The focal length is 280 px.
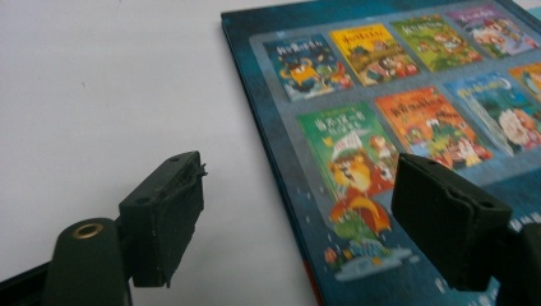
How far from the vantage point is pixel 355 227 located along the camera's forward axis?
0.124 meters

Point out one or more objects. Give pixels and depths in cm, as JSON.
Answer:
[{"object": "blue book", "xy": [397, 121], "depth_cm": 15.5}]

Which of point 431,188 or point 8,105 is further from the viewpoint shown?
point 8,105

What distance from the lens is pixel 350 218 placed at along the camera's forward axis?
0.413 ft

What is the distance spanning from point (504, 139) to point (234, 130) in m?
0.148

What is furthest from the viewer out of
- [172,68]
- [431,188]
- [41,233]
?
[172,68]

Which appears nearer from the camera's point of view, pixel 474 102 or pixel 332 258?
pixel 332 258

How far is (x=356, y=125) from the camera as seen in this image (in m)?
0.153

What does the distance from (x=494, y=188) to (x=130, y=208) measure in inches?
6.37

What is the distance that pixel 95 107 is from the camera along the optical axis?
0.136 metres

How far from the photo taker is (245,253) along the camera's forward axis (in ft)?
0.367

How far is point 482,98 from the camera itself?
0.541ft

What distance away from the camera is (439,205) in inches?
2.95

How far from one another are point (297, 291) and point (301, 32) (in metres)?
0.164

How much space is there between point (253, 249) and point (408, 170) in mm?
66

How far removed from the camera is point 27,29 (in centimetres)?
15.7

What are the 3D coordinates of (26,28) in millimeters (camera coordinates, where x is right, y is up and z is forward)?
(-140, 71, 157)

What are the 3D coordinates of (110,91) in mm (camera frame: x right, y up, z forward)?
(-84, 33, 144)
